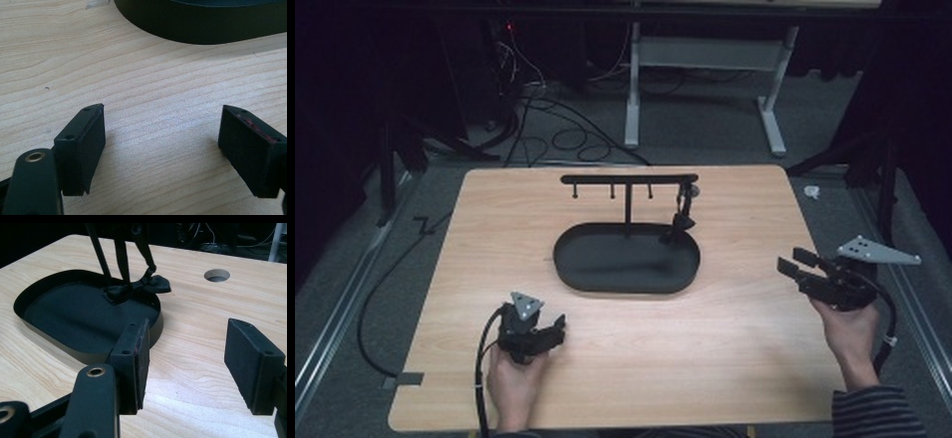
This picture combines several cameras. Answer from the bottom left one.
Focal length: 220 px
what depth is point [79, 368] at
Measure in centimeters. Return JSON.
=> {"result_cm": 30.5}
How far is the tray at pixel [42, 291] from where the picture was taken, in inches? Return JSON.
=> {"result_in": 18.5}
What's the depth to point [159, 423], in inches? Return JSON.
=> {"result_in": 8.9}
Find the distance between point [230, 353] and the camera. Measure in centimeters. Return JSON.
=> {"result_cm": 9.8}
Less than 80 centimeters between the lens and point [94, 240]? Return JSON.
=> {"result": true}
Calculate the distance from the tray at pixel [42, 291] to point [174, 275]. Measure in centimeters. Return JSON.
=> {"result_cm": 27.4}
